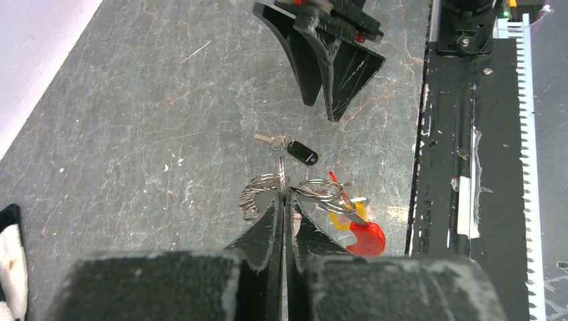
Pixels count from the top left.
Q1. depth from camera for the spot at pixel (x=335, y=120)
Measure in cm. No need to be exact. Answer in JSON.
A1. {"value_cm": 30}

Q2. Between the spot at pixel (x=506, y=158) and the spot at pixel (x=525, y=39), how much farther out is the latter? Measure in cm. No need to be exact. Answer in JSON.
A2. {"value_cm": 6}

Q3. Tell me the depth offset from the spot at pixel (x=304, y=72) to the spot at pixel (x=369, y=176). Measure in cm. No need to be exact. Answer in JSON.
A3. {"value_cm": 7}

